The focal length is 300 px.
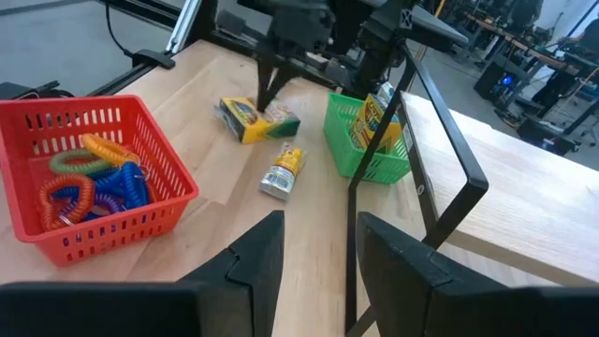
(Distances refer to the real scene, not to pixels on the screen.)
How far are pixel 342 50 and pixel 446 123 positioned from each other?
2.828ft

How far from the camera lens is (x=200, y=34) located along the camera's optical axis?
0.612 metres

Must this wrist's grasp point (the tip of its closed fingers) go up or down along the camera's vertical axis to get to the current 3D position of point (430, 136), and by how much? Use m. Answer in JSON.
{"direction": "up", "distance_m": 0.047}

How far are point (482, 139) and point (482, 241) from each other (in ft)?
0.535

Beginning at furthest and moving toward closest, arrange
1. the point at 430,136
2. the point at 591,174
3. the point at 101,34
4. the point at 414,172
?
the point at 101,34 > the point at 591,174 > the point at 430,136 > the point at 414,172

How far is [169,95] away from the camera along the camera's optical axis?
1.438 feet

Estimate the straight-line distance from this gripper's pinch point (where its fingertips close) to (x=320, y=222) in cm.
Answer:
24.1

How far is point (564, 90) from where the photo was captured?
360.3 cm

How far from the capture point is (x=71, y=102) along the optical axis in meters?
0.279

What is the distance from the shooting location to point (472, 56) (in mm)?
5186

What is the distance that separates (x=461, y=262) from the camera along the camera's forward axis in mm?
375

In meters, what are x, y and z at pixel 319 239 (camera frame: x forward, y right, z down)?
(0.327, 0.025, 0.074)

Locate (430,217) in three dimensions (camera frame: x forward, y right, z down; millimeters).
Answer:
(170, 76, 27)

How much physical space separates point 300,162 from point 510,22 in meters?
5.498

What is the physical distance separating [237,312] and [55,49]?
2.549 m

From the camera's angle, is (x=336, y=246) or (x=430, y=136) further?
(x=336, y=246)

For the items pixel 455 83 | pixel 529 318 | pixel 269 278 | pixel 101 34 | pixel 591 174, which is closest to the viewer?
pixel 529 318

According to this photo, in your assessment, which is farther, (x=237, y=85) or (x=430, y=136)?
(x=237, y=85)

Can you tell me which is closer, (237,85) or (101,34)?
(237,85)

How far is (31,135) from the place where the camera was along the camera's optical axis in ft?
0.890

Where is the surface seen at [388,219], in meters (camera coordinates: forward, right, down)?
(0.390, 0.118, 0.063)

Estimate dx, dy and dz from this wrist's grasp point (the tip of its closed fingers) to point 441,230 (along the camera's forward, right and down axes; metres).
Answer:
(0.052, 0.067, 0.014)

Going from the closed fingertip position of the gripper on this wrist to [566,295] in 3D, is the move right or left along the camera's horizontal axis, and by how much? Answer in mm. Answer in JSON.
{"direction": "right", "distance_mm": 20}

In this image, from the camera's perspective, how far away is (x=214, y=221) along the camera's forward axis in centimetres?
29.9

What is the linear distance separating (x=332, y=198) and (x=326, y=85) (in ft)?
1.121

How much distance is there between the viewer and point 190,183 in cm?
25.1

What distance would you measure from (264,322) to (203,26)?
0.653 metres
